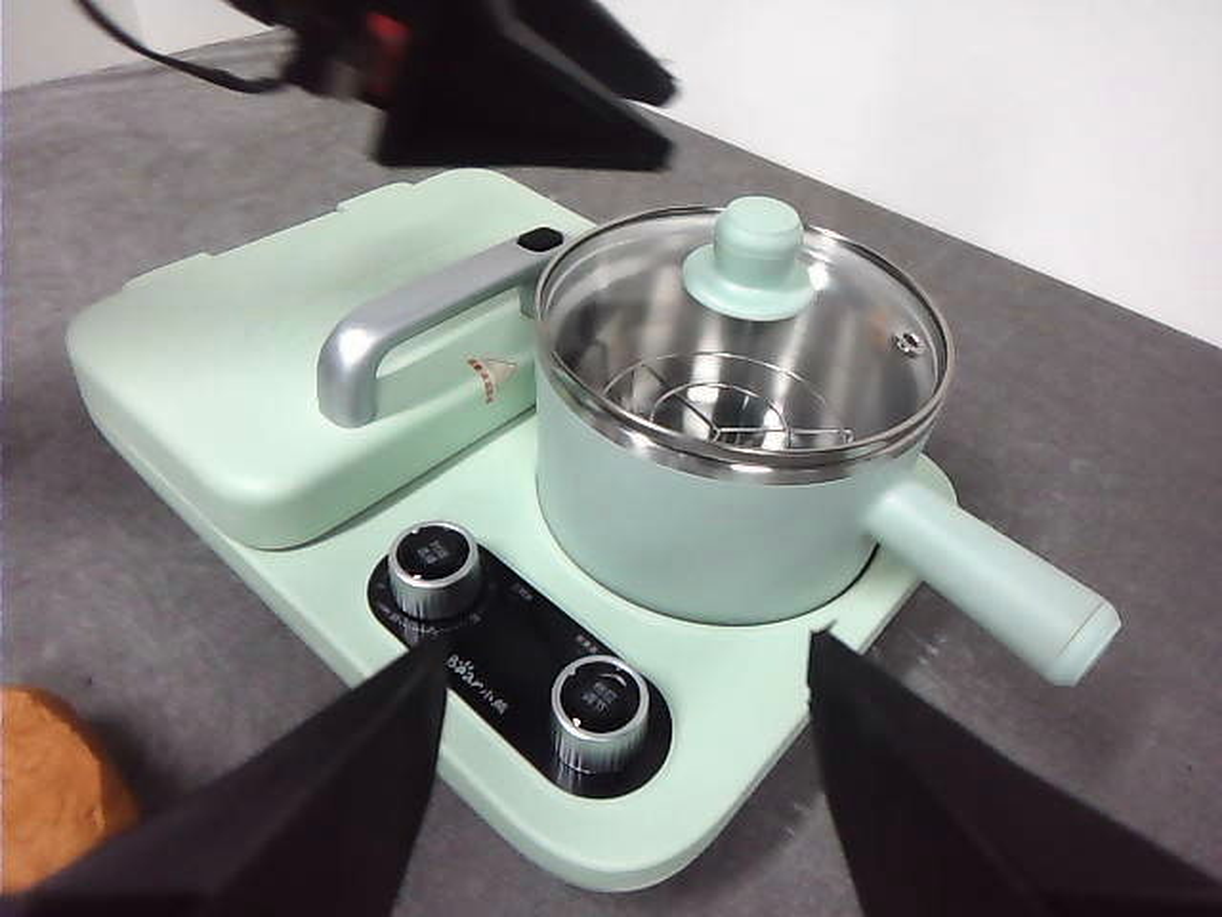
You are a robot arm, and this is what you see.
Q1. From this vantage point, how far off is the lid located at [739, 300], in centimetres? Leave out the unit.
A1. 30.3

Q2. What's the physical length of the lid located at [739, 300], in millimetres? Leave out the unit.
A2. 153

